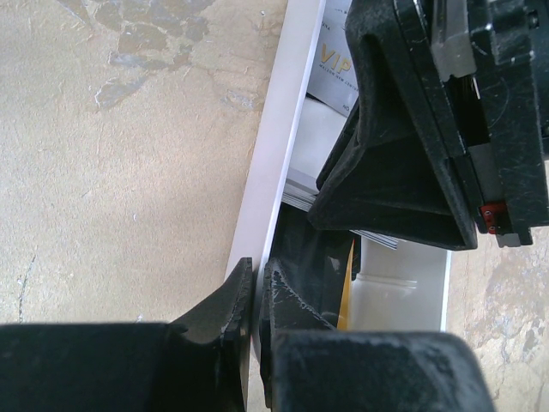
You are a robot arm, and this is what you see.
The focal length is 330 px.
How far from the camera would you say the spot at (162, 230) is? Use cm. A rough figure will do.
Looks like 20 centimetres.

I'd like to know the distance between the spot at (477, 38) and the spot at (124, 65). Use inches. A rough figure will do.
About 8 inches, straight-line.

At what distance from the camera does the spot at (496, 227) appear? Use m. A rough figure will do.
That's 0.12 metres.

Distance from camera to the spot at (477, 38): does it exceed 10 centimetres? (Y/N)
N.

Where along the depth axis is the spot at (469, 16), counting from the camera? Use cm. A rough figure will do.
Roughly 6 centimetres from the viewpoint.

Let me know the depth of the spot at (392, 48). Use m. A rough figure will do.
It's roughly 0.08 metres from the lens.

